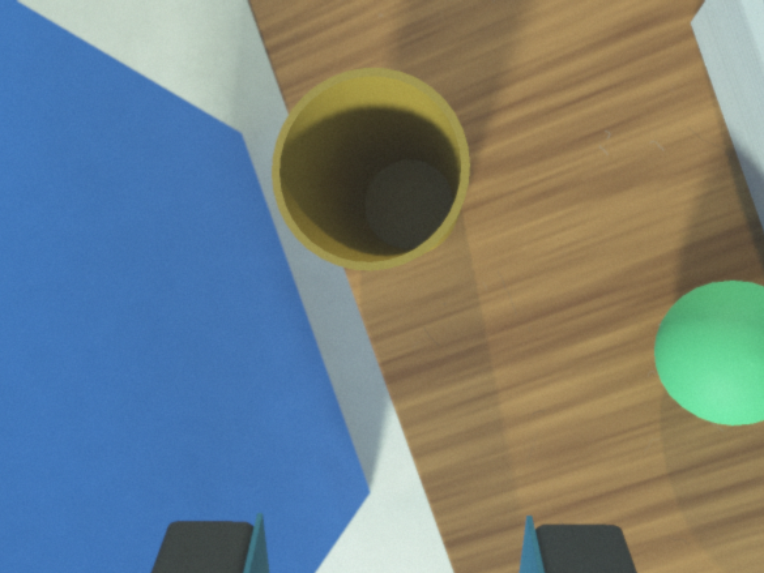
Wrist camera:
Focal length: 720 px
the ball seen at x=734, y=353 distance (gripper tips) - 21 centimetres
the cup seen at x=371, y=169 distance (gripper tips) - 26 centimetres
pixel x=378, y=125 distance (gripper tips) - 22 centimetres
